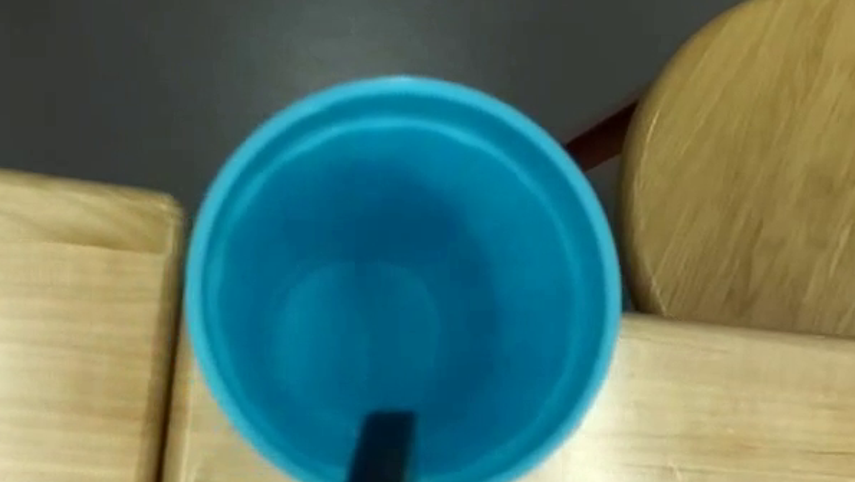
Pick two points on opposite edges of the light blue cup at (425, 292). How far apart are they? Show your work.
Real span ~ 7.5 cm
Edge pixels: (186, 264), (619, 316)
Span in the image = sqrt((619 - 186)**2 + (316 - 264)**2) = 436 px
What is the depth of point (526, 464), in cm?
18.3
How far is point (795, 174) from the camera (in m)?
0.716
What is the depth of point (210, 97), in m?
1.334
